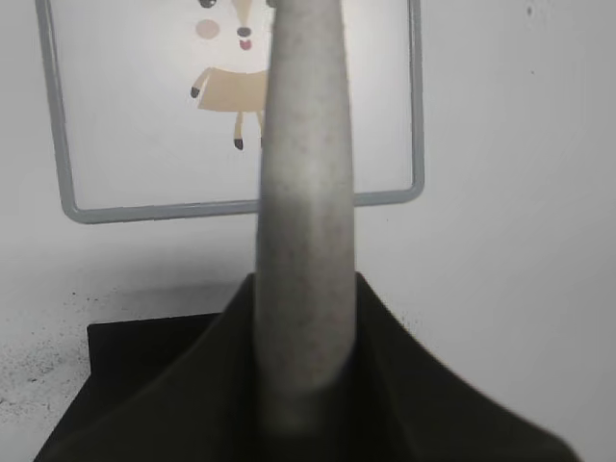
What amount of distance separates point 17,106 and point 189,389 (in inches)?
10.55

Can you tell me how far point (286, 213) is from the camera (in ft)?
0.285

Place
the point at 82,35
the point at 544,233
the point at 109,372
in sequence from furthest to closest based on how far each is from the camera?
the point at 544,233 → the point at 109,372 → the point at 82,35

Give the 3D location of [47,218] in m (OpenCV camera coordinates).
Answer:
(-0.157, 0.003, 0.285)

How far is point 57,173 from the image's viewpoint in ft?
0.921

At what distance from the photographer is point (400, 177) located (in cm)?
30.3

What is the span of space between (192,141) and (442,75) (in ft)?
0.533

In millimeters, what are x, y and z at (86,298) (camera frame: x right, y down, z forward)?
(-138, 53, 294)

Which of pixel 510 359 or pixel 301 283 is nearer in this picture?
pixel 301 283

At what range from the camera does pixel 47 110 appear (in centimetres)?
27.8

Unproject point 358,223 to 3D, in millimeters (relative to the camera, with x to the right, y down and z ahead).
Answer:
(32, 7, 308)

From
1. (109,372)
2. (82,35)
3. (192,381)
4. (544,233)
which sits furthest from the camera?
(544,233)

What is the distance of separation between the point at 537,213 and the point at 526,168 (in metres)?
0.031

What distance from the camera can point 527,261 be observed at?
1.060 feet

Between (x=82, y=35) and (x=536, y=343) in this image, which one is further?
(x=536, y=343)

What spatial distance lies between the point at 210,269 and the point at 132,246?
1.94 inches

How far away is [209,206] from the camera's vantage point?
0.291 meters

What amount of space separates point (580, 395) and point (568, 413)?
0.052 ft

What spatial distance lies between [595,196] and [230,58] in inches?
10.13

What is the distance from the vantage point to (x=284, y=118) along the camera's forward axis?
0.290 feet

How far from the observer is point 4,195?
0.281 meters

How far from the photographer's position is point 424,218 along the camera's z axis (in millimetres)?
312
